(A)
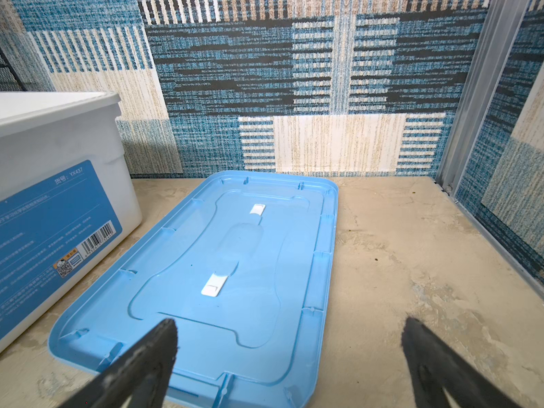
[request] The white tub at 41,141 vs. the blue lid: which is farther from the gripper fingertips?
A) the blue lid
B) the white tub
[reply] B) the white tub
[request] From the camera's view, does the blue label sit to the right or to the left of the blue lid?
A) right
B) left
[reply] B) left
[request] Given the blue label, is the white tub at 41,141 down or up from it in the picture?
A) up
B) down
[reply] A) up
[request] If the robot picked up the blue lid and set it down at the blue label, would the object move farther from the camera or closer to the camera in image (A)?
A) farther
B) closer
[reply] B) closer
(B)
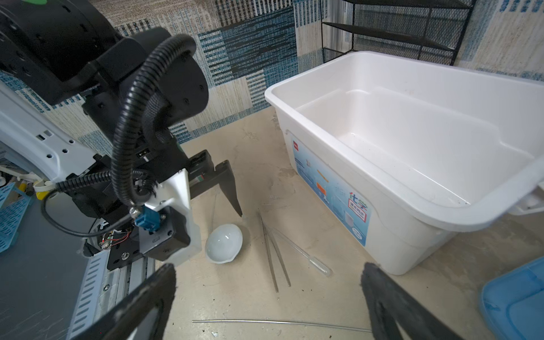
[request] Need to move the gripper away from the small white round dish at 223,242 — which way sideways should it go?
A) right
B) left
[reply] A) right
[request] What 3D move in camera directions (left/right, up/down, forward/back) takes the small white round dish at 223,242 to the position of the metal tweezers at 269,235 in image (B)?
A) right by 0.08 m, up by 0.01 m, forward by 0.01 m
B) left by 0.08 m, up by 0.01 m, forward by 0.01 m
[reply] A) right by 0.08 m, up by 0.01 m, forward by 0.01 m
